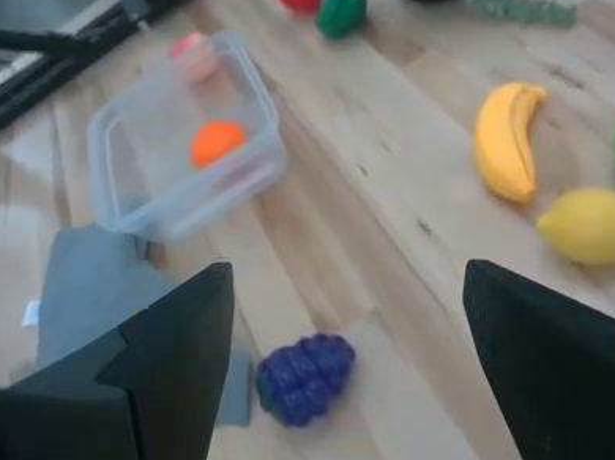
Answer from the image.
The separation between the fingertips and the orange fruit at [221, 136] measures 35.4 centimeters.
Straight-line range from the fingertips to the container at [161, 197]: 30.4 centimeters.
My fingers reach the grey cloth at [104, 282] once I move 17.5 centimeters left, 16.2 centimeters down and 27.1 centimeters forward.
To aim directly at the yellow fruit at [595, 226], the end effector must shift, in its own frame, down.
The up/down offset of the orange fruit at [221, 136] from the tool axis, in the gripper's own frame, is 5.6 centimeters down.
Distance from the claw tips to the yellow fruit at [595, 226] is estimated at 22.6 centimeters.
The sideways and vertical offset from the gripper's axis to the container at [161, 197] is 11.9 centimeters left and 8.5 centimeters down.
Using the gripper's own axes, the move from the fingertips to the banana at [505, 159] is 12.0 centimeters right, 4.1 centimeters down and 22.2 centimeters forward.
